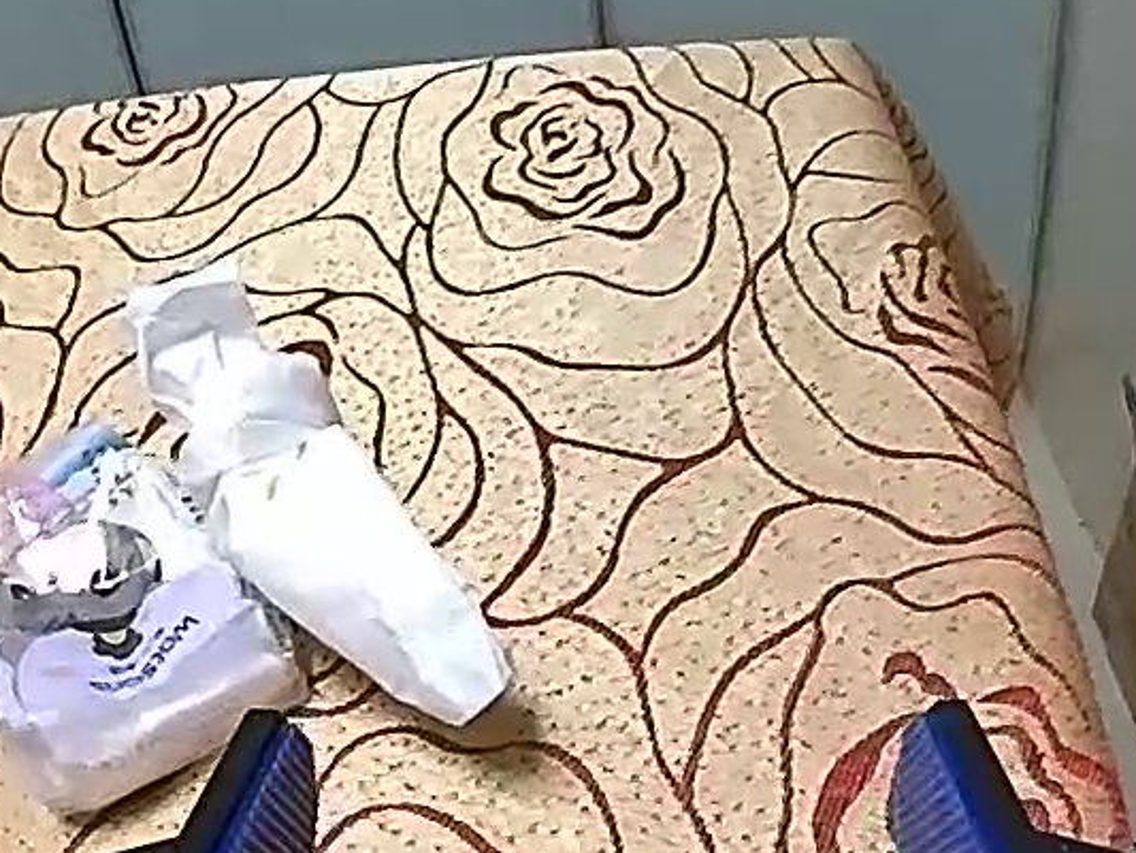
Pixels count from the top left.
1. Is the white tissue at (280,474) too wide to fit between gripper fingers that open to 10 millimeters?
Yes.
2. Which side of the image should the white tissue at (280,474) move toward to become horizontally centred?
right
